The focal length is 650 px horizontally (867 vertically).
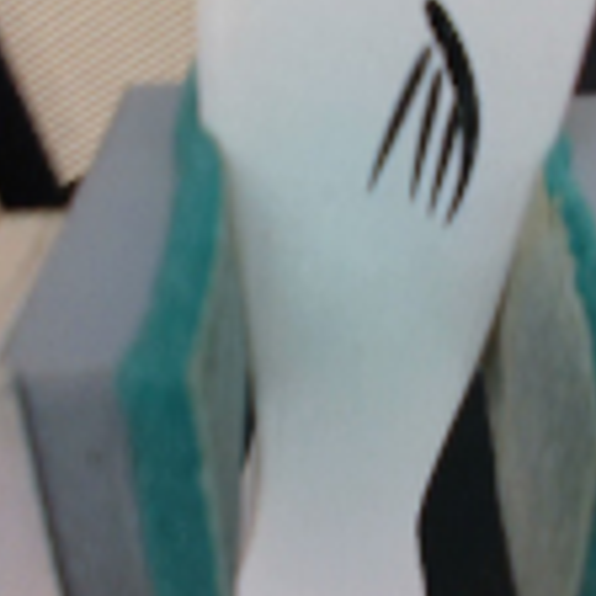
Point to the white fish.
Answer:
(375, 252)

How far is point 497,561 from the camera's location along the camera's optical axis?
0.788ft

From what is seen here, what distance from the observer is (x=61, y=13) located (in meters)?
0.199

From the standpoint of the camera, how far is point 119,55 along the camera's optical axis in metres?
0.201

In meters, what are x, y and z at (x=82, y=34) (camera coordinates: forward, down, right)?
(0.200, -0.060, -0.065)

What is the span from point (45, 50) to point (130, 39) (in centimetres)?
2.6

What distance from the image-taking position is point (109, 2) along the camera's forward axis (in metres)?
0.197

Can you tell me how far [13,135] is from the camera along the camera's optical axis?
0.209 meters

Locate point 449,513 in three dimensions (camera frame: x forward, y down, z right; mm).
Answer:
(236, 59, 55)

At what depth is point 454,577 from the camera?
0.243 meters

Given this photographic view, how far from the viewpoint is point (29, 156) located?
0.690 ft

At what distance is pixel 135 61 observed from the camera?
20.1 cm
